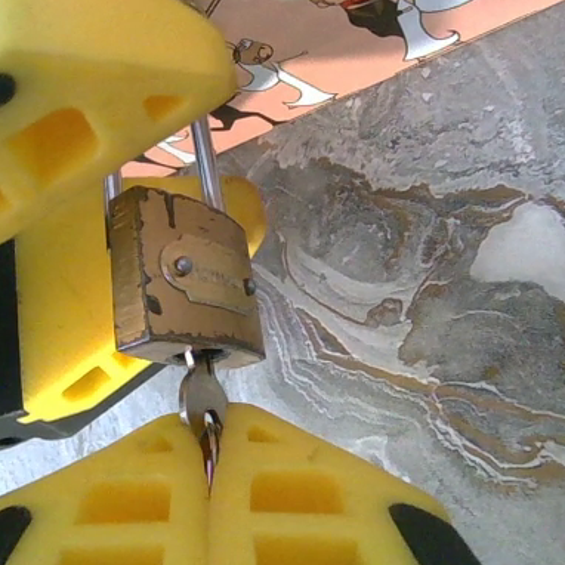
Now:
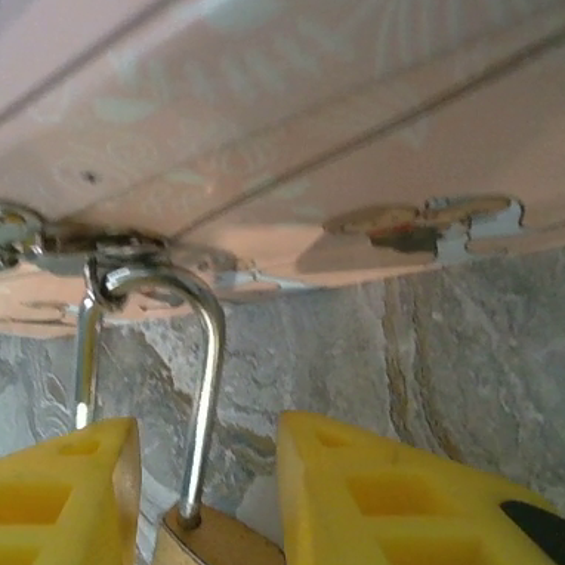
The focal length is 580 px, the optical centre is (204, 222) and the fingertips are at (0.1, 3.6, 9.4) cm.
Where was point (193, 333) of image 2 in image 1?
[388, 130]
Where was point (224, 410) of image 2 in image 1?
[438, 184]
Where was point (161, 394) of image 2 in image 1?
[356, 201]
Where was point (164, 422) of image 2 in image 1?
[365, 224]
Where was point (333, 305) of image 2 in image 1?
[562, 35]
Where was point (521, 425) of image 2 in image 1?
out of view
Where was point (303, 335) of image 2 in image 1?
[528, 76]
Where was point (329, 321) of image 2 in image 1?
[559, 52]
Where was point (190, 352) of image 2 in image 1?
[386, 150]
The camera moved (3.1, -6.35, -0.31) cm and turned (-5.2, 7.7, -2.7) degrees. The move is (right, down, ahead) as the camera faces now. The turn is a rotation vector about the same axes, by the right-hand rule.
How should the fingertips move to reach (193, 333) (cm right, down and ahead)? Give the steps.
In image 1: (388, 130)
Lens distortion: small
With the camera's turn undone = (388, 130) rotated by (5.2, -7.7, 2.7) degrees = (313, 86)
Disparity in y = 86 - 333 = -247 px
Pixels from centre = 86 - 222 = -136 px
Depth = (focal length · move down - pixels from centre · move ahead) / disparity = (580 · (-6.35) - (-136) · (-0.31)) / (-247) = (-3683 - 42.16) / (-247) = -3725.16 / (-247) = 15.1 cm
Right of the camera = (x - centre x) · depth / focal length = (193 - 204) · 15.1 / 580 = -0.3 cm
Down from the camera = (y - centre y) · depth / focal length = (333 - 222) · 15.1 / 580 = 2.9 cm
From the fingertips = (right, down, depth) - fingertips = (-0.3, 2.9, 15.1) - (0.1, 3.6, 9.4) = (-0.4, -0.7, 5.7) cm
Would the fingertips close on that exact spot? no
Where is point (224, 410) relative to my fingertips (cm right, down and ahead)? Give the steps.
In image 1: (438, 184)
Lens distortion: small
With the camera's turn undone = (438, 184) rotated by (5.2, -7.7, 2.7) degrees = (356, 142)
Disparity in y = 142 - 410 = -268 px
Pixels from centre = 142 - 222 = -80 px
Depth = (focal length · move down - pixels from centre · move ahead) / disparity = (580 · (-6.35) - (-80) · (-0.31)) / (-268) = (-3683 - 24.8) / (-268) = -3707.8 / (-268) = 13.8 cm
Right of the camera = (x - centre x) · depth / focal length = (224 - 204) · 13.8 / 580 = 0.5 cm
Down from the camera = (y - centre y) · depth / focal length = (410 - 222) · 13.8 / 580 = 4.5 cm
From the fingertips = (right, down, depth) - fingertips = (0.5, 4.5, 13.8) - (0.1, 3.6, 9.4) = (0.4, 0.9, 4.4) cm
Would the fingertips close on that exact spot? no
